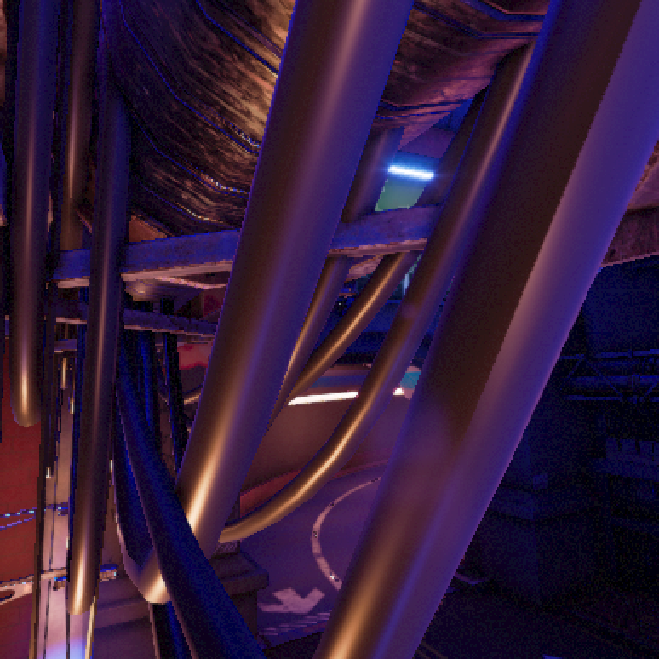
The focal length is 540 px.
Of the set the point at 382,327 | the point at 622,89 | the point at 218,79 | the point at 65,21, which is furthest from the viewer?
the point at 382,327

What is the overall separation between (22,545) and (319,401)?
4355cm

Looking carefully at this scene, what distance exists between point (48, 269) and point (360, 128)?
2033 millimetres

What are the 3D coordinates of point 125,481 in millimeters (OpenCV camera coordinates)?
(-1276, 954, 3874)

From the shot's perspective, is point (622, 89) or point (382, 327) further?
point (382, 327)

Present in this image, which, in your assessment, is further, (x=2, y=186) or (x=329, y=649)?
(x=2, y=186)

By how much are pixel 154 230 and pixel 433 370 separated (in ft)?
8.63

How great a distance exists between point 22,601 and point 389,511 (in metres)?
21.5

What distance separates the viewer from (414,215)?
192cm

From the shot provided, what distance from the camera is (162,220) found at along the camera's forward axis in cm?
313

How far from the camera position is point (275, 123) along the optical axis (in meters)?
1.01

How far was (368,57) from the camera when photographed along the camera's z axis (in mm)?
898

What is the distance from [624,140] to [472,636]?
25245 millimetres

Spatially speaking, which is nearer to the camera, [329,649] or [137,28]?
[329,649]

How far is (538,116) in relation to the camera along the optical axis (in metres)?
0.65

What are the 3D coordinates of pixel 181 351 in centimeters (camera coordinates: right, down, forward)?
(-473, 62, 1920)

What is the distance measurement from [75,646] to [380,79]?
53.9ft

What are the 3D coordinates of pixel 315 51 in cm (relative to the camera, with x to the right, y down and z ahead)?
(-2, -47, 90)

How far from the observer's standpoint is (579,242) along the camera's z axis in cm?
69

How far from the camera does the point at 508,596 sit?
2528 cm

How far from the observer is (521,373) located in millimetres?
801

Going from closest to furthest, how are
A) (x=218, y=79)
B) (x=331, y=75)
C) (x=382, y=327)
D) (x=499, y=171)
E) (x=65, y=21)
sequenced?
(x=499, y=171)
(x=331, y=75)
(x=218, y=79)
(x=65, y=21)
(x=382, y=327)

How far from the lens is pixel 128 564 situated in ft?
9.81
